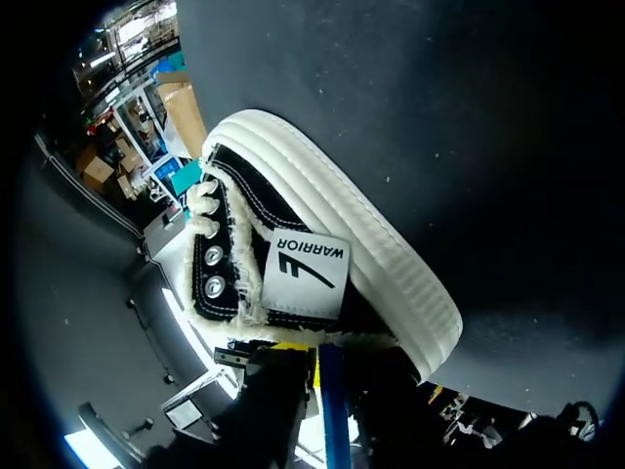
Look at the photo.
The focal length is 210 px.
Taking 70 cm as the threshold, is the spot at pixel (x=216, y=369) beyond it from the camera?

Yes

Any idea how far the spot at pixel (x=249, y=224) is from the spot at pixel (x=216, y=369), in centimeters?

Around 181.2 cm

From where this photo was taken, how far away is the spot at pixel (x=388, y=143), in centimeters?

Around 6.3 cm

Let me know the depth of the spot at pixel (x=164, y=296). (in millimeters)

Around 2860 mm

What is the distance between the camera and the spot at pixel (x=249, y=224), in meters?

Around 0.113 m

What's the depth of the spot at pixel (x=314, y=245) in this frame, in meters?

Around 0.098 m

